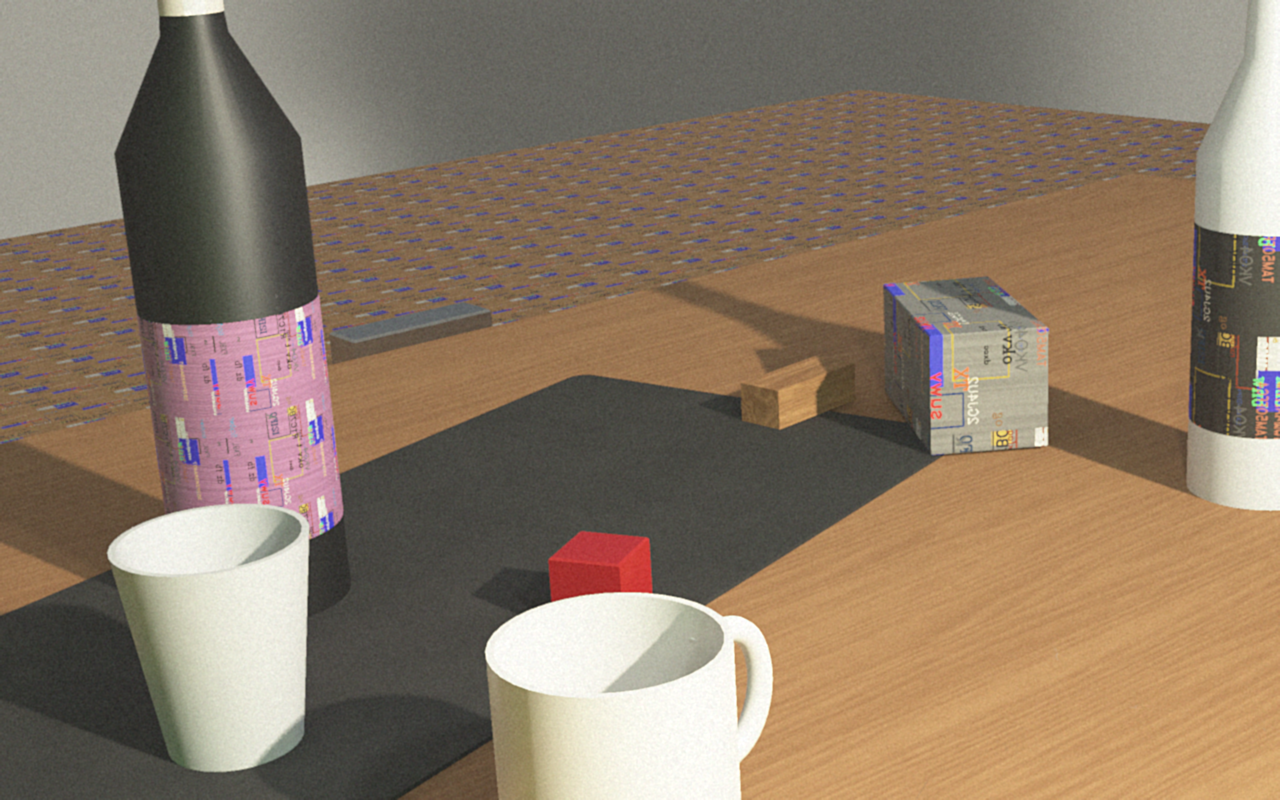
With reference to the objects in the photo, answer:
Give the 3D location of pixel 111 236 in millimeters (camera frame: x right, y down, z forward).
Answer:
(-1486, -460, 5156)

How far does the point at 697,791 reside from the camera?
63.5cm

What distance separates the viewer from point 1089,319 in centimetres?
137.3

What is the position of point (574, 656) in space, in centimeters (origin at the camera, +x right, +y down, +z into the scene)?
(-2.5, 9.8, 69.8)

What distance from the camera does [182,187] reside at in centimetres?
84.1

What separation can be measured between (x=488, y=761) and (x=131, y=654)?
0.720ft

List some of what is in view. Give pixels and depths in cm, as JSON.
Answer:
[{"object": "bottle", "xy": [229, 290], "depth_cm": 85.7}, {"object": "mug", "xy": [629, 727], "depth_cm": 61.7}]

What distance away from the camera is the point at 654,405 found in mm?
1221

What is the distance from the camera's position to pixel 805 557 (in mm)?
957

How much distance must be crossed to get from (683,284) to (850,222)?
3.257 meters

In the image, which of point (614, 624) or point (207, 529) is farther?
point (207, 529)

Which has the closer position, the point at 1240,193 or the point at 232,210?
the point at 232,210

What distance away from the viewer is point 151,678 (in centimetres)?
75.8

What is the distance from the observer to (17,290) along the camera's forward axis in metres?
4.554

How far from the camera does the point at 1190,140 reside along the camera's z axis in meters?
5.624

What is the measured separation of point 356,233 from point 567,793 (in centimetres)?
446.9

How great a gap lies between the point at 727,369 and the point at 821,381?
0.443 ft

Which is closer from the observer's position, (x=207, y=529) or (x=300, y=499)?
(x=207, y=529)
